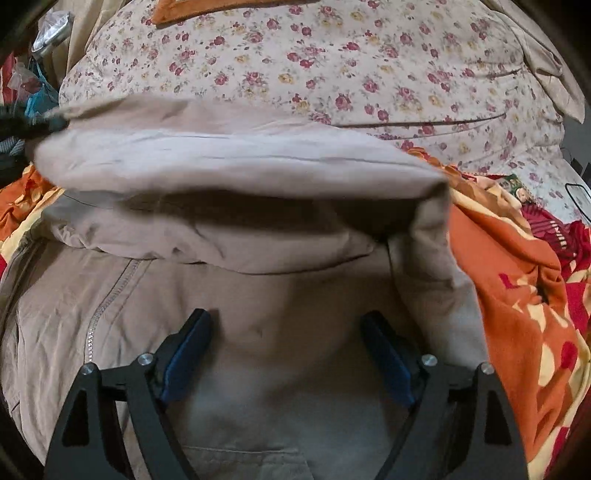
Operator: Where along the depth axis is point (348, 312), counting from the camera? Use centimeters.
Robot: Around 10.9 centimeters.
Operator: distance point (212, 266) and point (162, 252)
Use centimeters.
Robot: Straight line: 3.9 centimeters.
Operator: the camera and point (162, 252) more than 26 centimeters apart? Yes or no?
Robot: no
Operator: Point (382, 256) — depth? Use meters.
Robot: Depth: 0.127 meters.
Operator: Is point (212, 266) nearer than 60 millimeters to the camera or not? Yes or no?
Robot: no
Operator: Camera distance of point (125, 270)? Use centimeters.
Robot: The camera is 13.0 centimeters from point (125, 270).
